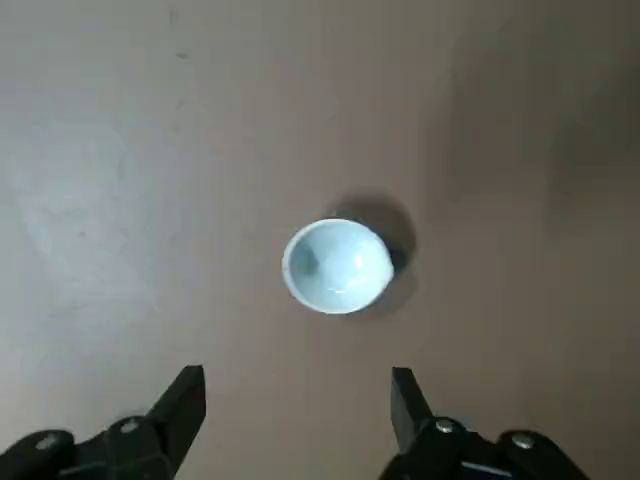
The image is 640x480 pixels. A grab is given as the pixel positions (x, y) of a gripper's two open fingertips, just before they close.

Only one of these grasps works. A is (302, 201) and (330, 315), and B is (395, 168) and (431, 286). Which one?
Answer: A

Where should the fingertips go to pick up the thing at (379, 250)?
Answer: [[272, 253], [405, 261]]

